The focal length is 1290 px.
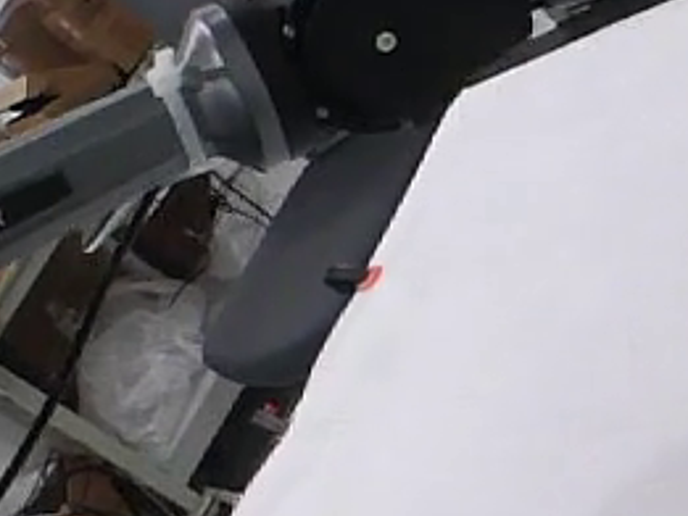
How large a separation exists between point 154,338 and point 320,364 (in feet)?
5.560

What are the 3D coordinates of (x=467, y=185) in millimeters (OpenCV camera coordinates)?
(78, -46, 854)

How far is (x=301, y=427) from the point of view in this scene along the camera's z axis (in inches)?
32.82

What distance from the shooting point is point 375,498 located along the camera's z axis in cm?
71.1

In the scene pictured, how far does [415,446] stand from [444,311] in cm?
9.8

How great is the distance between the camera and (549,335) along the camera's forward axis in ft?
2.205

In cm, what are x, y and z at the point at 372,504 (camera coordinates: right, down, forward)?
(1.6, 13.4, 70.9)

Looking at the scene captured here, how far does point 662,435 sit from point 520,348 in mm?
137

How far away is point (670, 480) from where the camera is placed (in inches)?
21.26

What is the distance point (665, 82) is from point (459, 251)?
15.2cm

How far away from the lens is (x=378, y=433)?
2.469 feet

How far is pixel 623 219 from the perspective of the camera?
0.684 metres

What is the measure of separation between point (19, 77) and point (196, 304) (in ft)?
1.835

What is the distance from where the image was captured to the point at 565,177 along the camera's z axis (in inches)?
29.83

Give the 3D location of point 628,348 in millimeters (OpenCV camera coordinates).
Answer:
(128, 42, 616)

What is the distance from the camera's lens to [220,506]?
95.85 inches

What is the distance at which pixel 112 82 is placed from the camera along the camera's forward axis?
240.4 cm
